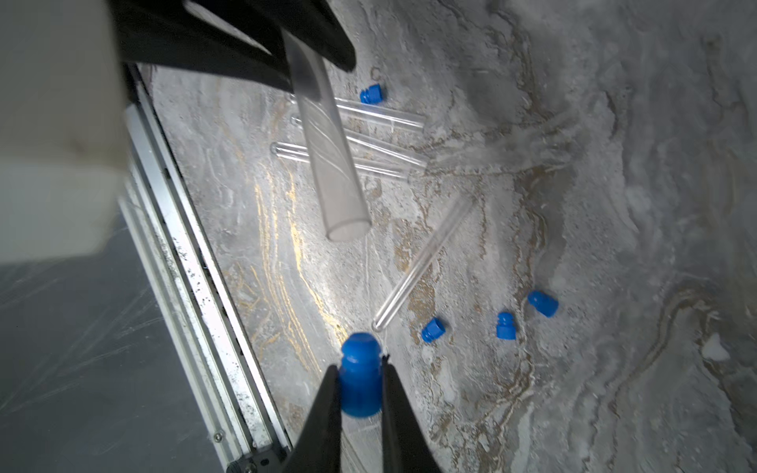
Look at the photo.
depth of the blue stopper
Answer in centimetres. Roughly is fine. Don't use digits. eight centimetres
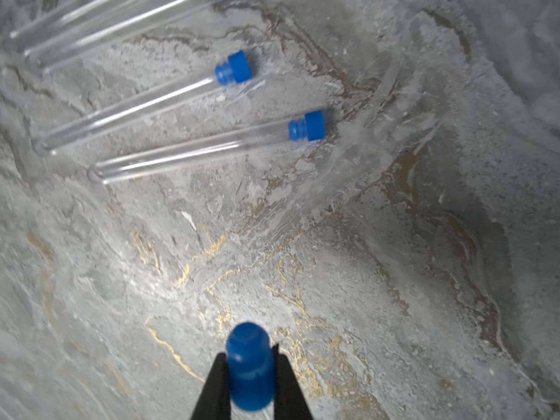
depth of the loose blue stopper
Answer in centimetres. Roughly is fine. Don't use digits. eight centimetres
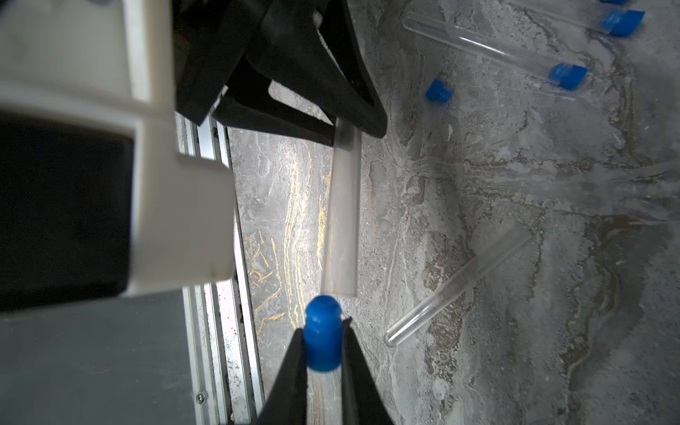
depth of the blue stopper seen at (323, 341)
Answer in centimetres. Roughly is fine. Don't use digits. eight centimetres
